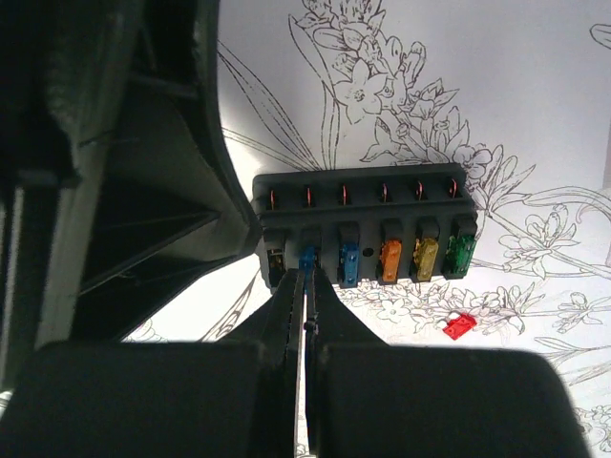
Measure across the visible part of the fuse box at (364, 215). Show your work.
Actual size ≈ 4.8 cm
Edge pixels: (362, 169), (369, 277)
Size in pixels = √((369 − 362)² + (277 − 169)²) = 108 px
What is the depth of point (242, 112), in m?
0.148
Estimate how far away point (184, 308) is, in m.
0.210
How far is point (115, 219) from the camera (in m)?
0.083
